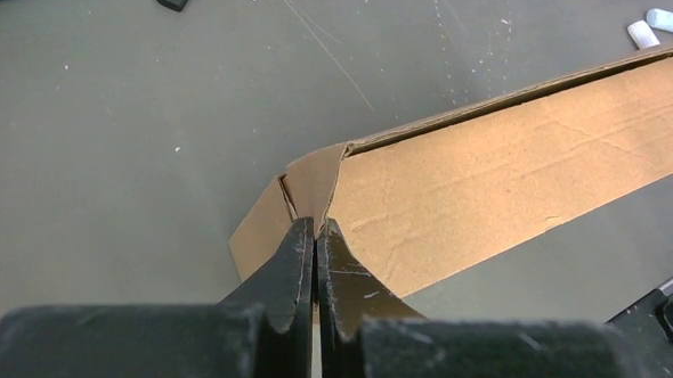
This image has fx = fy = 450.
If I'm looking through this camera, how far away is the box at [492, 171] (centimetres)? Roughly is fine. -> approximately 20 centimeters
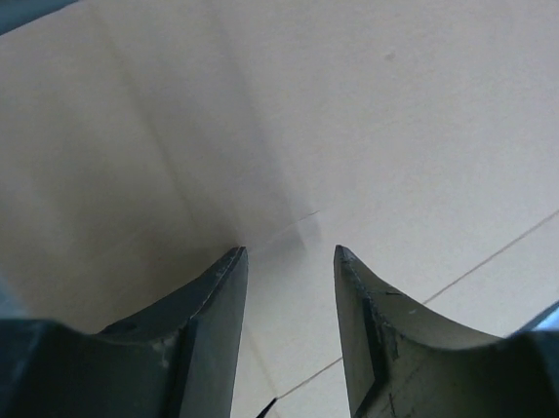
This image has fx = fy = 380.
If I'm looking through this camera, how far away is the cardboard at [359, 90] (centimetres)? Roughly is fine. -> approximately 16 centimeters
